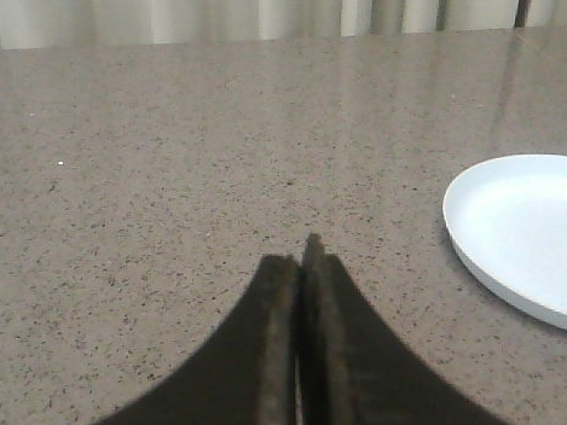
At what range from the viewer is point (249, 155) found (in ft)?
1.639

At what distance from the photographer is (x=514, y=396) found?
303 millimetres

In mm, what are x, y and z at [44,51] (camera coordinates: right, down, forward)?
(-281, -190, 699)

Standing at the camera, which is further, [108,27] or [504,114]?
[108,27]

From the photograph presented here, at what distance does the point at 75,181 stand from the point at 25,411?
0.208 metres

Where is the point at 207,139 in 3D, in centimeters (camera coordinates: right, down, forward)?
(-6.7, -6.5, 52.4)

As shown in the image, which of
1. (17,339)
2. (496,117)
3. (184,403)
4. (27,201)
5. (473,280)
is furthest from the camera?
(496,117)

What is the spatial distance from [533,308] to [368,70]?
0.391 metres

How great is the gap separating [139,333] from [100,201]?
0.465 ft

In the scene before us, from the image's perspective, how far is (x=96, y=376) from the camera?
0.316 meters

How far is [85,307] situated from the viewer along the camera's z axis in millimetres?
356

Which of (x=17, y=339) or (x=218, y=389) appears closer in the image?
(x=218, y=389)

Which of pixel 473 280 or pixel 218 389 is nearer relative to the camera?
pixel 218 389

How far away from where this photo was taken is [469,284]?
0.369 meters

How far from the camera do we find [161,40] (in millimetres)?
724

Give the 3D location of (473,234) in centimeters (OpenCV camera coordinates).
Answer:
(12.9, 1.5, 40.4)

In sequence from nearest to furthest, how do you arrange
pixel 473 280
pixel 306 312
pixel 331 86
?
1. pixel 306 312
2. pixel 473 280
3. pixel 331 86

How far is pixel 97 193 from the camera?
453 millimetres

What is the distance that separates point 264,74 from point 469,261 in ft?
1.196

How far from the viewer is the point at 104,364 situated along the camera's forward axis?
12.70 inches

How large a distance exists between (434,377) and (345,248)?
321 millimetres

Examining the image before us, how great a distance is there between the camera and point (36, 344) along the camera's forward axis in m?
0.334
